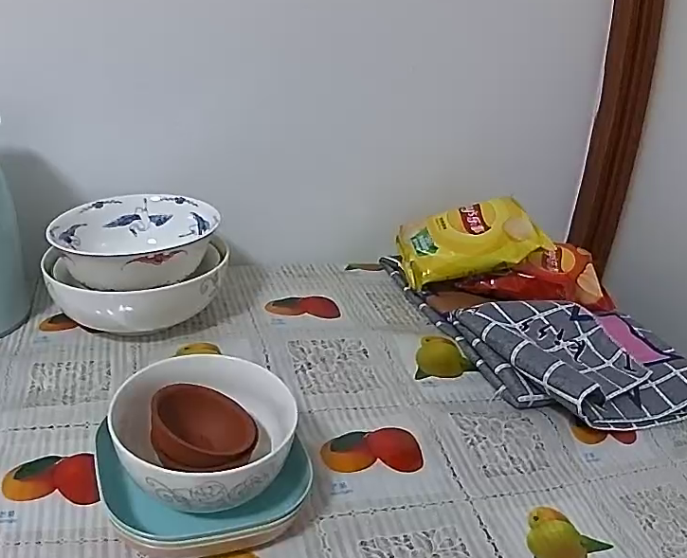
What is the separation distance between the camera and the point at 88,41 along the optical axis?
581 millimetres

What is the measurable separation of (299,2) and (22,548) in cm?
63.3

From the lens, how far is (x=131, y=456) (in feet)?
1.021

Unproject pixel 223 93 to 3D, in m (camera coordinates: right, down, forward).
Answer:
(-0.134, -0.227, 0.663)

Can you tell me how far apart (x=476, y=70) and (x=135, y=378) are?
0.616 meters

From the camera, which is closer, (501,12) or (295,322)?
(295,322)

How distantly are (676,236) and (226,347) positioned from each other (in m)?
0.653

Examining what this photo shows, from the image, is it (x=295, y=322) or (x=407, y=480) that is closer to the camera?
(x=407, y=480)

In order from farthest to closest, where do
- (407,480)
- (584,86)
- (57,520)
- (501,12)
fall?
(584,86) → (501,12) → (407,480) → (57,520)

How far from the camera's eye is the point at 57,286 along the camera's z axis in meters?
0.505

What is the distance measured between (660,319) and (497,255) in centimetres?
31.8

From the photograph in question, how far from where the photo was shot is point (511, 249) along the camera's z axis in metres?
0.685

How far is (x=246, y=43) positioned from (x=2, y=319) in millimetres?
414

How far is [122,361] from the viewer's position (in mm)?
516

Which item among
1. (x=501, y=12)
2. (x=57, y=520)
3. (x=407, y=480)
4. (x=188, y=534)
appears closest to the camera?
(x=188, y=534)

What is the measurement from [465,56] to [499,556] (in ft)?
2.053

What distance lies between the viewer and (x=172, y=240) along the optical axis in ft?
2.124

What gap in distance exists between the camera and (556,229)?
3.011 feet

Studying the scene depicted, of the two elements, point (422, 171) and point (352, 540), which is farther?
point (422, 171)

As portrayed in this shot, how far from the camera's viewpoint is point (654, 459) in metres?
0.499

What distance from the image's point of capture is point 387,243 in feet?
2.686

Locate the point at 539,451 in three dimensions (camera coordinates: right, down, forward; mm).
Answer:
(178, 145, 485)

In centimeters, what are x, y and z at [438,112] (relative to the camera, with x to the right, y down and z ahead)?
(13.0, -23.1, 76.7)
